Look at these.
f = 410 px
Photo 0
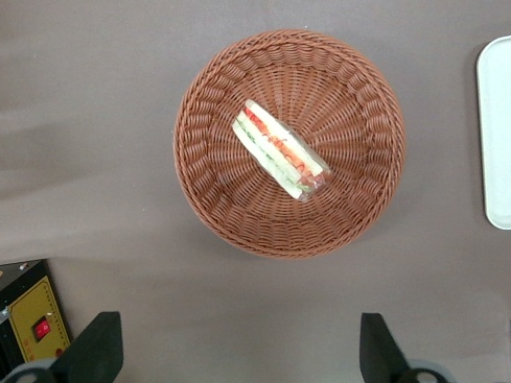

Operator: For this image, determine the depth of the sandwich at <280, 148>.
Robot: 47.0 cm.
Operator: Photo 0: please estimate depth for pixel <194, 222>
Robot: 60.3 cm.
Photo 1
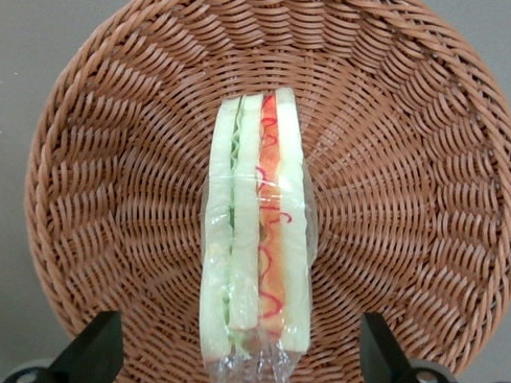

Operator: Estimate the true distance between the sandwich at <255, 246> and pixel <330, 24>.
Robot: 13.5 cm.
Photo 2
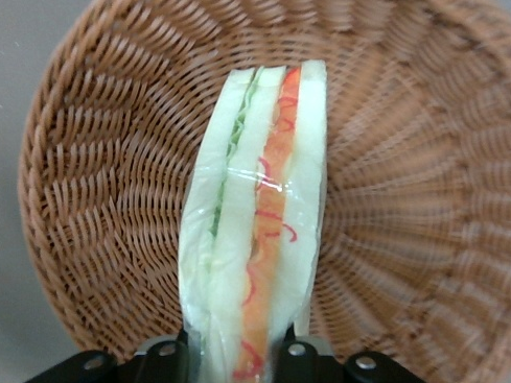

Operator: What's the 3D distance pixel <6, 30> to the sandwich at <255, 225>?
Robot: 23.2 cm.
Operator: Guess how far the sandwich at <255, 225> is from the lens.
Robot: 14.9 cm.
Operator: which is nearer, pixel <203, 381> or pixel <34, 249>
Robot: Pixel <203, 381>.
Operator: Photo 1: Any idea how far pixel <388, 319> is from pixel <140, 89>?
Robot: 22.7 cm.
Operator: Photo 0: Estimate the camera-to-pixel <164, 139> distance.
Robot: 57.3 cm.
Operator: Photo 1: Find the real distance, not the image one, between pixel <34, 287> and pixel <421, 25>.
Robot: 32.2 cm.
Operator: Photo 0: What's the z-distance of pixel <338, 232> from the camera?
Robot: 54.5 cm.
